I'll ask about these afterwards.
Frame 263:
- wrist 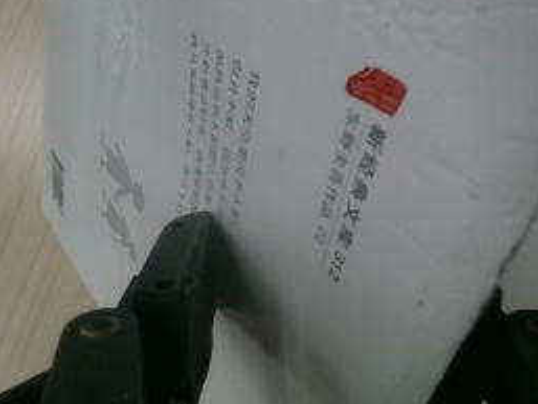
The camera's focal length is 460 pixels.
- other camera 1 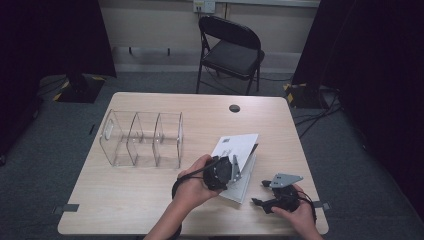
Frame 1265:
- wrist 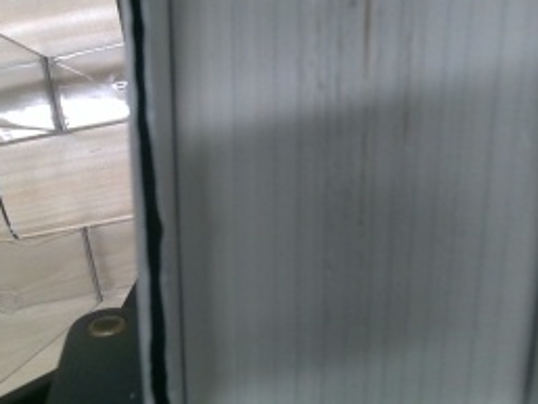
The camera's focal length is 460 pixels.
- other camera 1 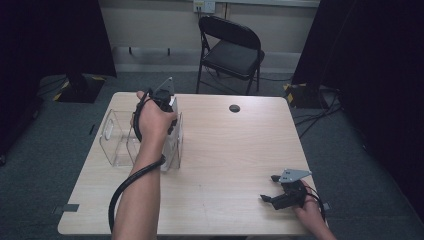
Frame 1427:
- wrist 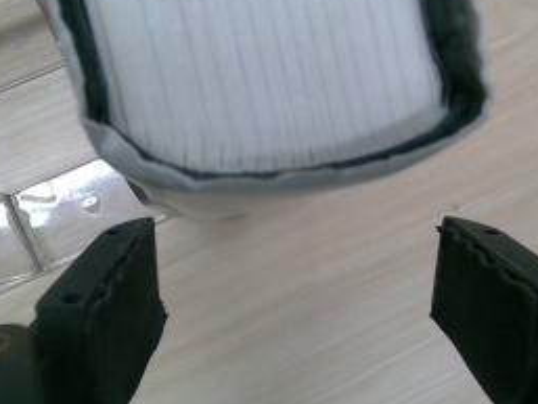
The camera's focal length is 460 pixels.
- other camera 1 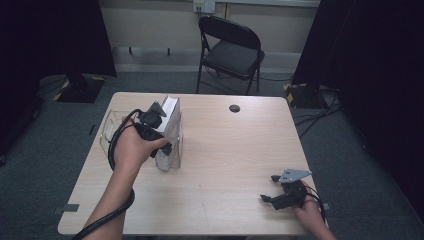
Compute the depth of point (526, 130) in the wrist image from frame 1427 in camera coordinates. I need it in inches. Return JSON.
{"answer_in": 11}
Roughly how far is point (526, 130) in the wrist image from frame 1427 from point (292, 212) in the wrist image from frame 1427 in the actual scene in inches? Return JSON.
{"answer_in": 6}
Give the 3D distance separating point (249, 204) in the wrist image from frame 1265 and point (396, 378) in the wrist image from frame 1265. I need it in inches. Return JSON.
{"answer_in": 1}
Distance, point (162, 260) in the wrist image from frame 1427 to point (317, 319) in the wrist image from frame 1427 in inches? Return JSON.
{"answer_in": 4}
